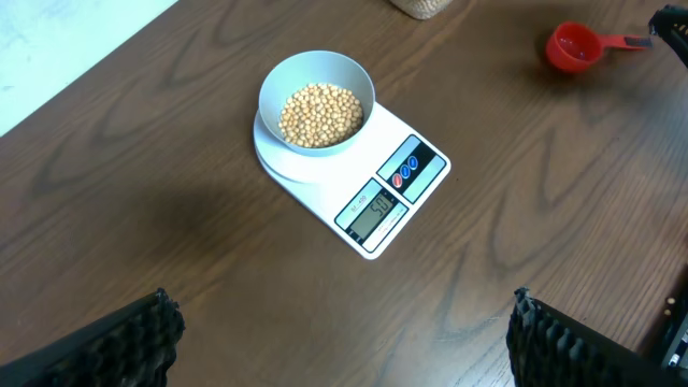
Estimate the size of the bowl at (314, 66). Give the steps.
Physical size ≈ 12.2 cm
Opposite edges: (259, 103), (374, 103)
Size in pixels = 374 − 259 = 115 px
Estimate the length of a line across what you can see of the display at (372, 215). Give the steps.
Physical size ≈ 5.1 cm
Opposite edges: (357, 233), (387, 198)
Size in pixels = √((387 − 357)² + (233 − 198)²) = 46 px
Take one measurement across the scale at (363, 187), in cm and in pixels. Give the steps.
Physical size ≈ 15.4 cm
Opposite edges: (302, 203), (384, 107)
Size in pixels = √((384 − 302)² + (203 − 107)²) = 126 px
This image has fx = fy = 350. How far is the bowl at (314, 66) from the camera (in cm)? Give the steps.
Distance = focal length × physical size ÷ size in pixels = 350 × 12.2 ÷ 115 = 37.1 cm
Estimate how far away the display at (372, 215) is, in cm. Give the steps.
Distance = focal length × physical size ÷ size in pixels = 350 × 5.1 ÷ 46 = 38.8 cm
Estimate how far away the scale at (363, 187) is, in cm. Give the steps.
Distance = focal length × physical size ÷ size in pixels = 350 × 15.4 ÷ 126 = 42.8 cm
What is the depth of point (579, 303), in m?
0.373
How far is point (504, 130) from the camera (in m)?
0.442
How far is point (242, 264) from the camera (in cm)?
39.2
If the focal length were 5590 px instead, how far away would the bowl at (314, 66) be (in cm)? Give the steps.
Distance = focal length × physical size ÷ size in pixels = 5590 × 12.2 ÷ 115 = 593.0 cm
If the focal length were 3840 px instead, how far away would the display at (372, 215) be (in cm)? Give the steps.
Distance = focal length × physical size ÷ size in pixels = 3840 × 5.1 ÷ 46 = 425.7 cm
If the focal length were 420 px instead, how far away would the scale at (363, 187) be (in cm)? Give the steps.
Distance = focal length × physical size ÷ size in pixels = 420 × 15.4 ÷ 126 = 51.3 cm
